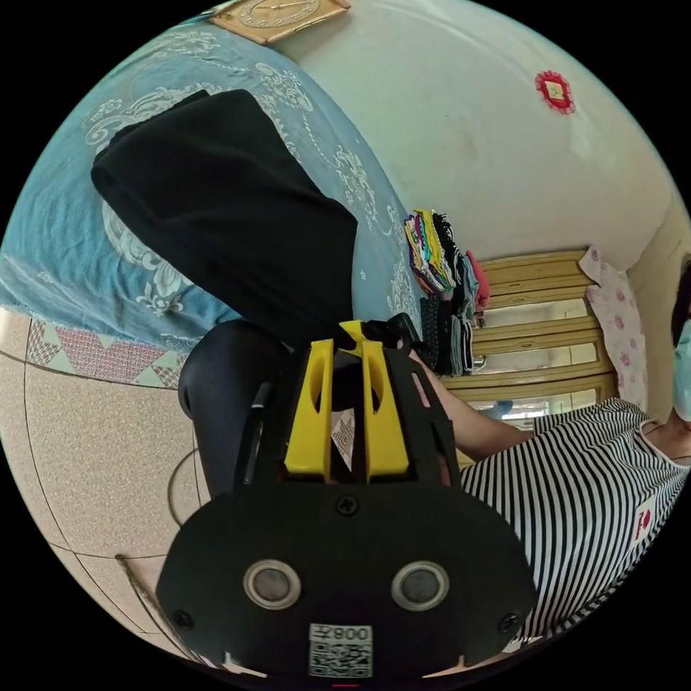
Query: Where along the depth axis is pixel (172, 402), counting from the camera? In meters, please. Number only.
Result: 1.03
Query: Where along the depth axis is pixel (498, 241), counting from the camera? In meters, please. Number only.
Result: 2.10
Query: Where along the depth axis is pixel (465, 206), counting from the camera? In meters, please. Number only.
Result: 1.72
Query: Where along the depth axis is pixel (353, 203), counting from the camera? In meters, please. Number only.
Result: 0.89
